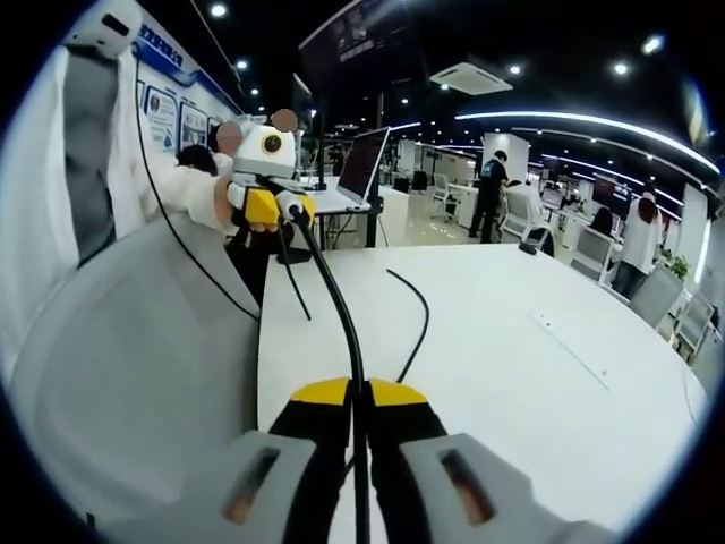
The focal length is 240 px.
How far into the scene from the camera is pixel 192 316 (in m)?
0.261

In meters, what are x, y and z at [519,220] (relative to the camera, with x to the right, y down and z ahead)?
(1.786, -0.603, 2.246)

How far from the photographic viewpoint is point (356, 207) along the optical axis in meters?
0.654

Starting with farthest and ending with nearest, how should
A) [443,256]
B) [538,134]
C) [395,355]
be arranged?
[538,134]
[443,256]
[395,355]

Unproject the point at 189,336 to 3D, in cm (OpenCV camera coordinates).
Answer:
(-22.5, 8.2, 24.4)

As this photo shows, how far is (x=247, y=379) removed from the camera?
1.022 ft

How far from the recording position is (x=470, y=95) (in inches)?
124.02

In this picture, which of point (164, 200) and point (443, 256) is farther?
point (443, 256)

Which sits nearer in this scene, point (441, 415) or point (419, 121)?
point (441, 415)

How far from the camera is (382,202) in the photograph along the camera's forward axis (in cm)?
82.0

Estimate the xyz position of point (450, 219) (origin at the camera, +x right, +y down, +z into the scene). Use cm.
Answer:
(170.9, -105.2, 434.2)

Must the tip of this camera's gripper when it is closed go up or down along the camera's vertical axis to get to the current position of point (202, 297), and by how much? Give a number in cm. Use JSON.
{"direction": "up", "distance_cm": 2.6}

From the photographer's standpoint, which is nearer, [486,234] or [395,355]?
[395,355]

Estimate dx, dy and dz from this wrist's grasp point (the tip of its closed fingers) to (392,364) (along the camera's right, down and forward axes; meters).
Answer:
(0.042, 0.077, 0.220)

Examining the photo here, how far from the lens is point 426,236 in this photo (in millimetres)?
3414

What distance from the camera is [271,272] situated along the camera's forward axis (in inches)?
23.34

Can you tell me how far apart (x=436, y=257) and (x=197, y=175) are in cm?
68.0

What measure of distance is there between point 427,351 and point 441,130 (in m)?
5.911

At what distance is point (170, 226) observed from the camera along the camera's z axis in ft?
0.837

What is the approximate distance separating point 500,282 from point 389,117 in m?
5.379

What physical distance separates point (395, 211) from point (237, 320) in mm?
1956

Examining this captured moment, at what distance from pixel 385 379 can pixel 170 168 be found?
471mm

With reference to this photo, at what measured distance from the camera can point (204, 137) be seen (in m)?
2.328

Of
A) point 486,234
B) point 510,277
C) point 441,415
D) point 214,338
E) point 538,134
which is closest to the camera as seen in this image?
point 441,415

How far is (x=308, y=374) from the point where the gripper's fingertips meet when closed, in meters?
0.224

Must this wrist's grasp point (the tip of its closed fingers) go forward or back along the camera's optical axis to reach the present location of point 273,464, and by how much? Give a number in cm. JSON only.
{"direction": "back", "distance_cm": 7.9}

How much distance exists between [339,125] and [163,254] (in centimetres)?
518.2
